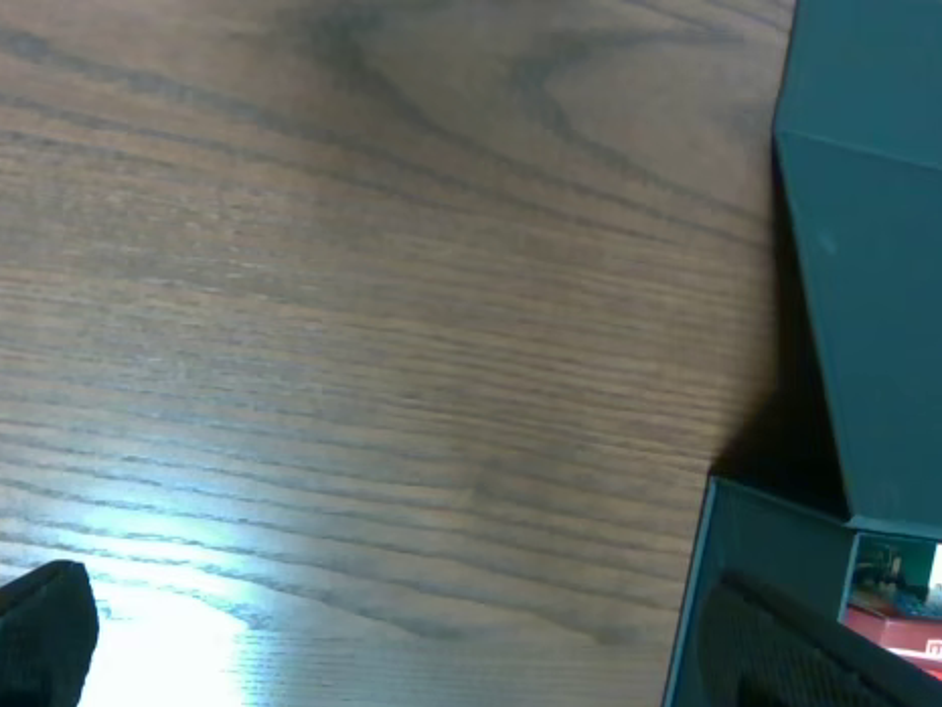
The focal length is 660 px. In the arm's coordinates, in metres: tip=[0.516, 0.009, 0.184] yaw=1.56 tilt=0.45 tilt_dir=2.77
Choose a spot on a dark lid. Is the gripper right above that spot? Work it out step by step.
Dark lid: pixel (906, 104)
Where the gripper would land: (315, 425)
Gap right in the image: about 0.281 m
Gap up in the image: about 0.154 m
Image right, in the arm's axes = (cos(yaw), sin(yaw)) = (cos(1.56), sin(1.56)) = (0.011, 1.000)
Image up, in the arm's axes = (-sin(yaw), cos(yaw)) = (-1.000, 0.011)
Move = gap right * image right + gap up * image up = 0.281 * (0.011, 1.000) + 0.154 * (-1.000, 0.011) = (-0.151, 0.283) m
Target = tip + move = (0.516, 0.009) + (-0.151, 0.283) = (0.365, 0.292) m
Distance to move = sqrt((-0.151)^2 + 0.283^2) = 0.321 m
Lined up (within 0.02 m)? 0.321 >= 0.02, so no
